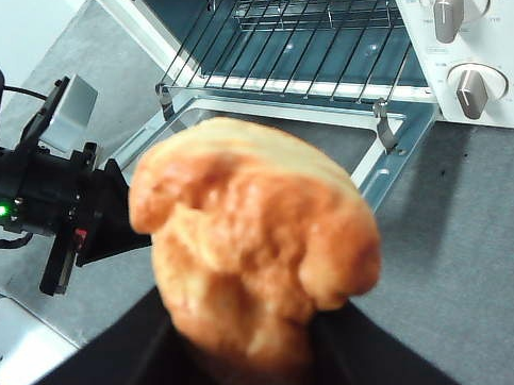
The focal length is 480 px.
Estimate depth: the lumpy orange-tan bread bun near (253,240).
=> 79 millimetres
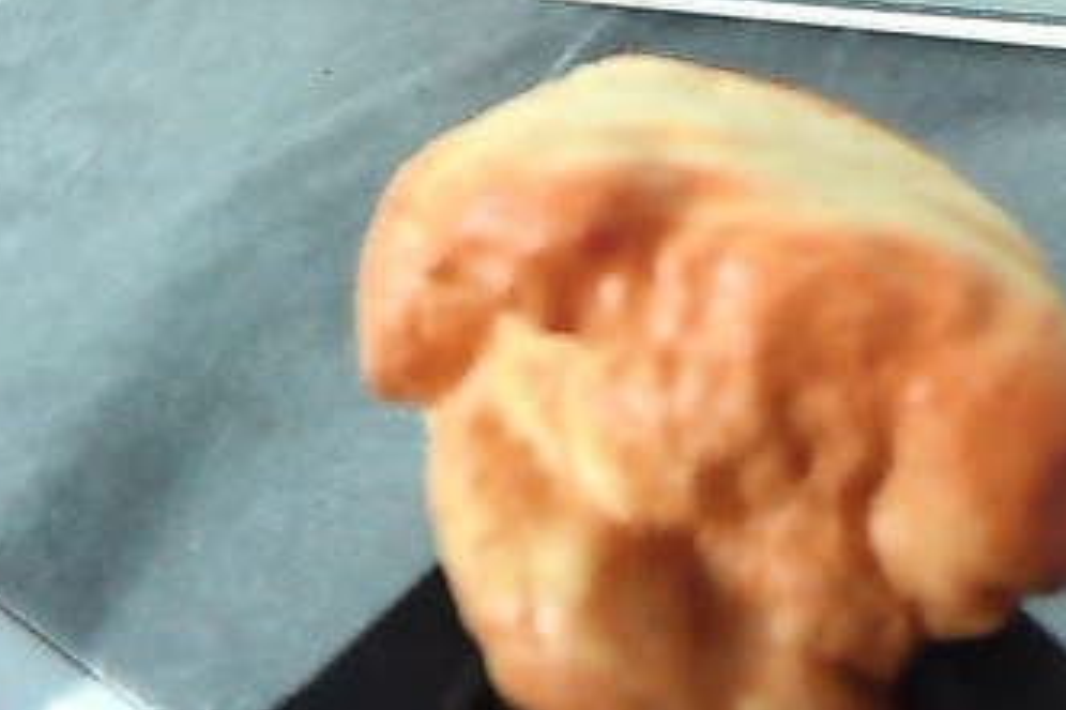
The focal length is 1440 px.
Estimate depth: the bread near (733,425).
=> 79 millimetres
